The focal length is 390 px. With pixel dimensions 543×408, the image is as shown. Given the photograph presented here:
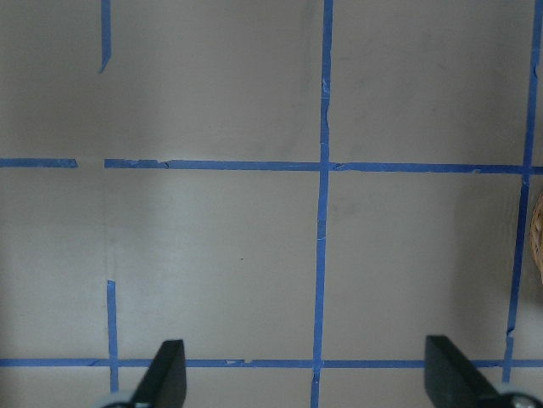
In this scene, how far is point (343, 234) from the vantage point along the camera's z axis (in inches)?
18.13

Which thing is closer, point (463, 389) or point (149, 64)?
point (463, 389)

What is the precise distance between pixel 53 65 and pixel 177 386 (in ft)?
1.37

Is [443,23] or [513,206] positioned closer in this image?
[443,23]

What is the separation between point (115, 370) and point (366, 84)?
17.55 inches

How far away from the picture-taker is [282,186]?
452 millimetres

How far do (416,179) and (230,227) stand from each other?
221 millimetres

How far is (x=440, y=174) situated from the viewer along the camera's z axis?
0.46 metres

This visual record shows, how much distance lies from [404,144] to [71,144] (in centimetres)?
37.5

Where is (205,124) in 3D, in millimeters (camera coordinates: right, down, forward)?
(-76, -89, 441)

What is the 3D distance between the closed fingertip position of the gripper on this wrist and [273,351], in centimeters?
33.9

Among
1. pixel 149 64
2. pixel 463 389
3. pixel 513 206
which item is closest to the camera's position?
pixel 463 389

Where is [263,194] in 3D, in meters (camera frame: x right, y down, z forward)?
(-0.011, -0.011, 0.452)

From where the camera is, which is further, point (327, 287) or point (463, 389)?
point (327, 287)

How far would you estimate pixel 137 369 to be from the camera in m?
0.48

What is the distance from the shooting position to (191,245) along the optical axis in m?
0.46

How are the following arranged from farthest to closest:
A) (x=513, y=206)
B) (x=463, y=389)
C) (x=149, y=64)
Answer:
(x=513, y=206)
(x=149, y=64)
(x=463, y=389)

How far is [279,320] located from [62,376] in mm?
271

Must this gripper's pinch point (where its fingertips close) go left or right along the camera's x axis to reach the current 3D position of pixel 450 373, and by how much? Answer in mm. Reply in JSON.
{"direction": "right", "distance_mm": 44}

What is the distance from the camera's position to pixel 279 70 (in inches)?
17.17

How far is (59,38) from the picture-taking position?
427mm

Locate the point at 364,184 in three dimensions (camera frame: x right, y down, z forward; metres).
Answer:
(0.105, -0.023, 0.454)

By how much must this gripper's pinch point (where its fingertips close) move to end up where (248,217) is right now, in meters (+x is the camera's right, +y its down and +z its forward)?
(-0.041, -0.043, 0.295)

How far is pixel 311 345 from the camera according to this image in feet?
1.56

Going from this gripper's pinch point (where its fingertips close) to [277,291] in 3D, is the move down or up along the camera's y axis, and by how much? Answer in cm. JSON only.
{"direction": "down", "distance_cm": 4.5}

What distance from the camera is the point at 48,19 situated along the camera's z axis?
1.391 feet

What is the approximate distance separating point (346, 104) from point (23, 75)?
358mm
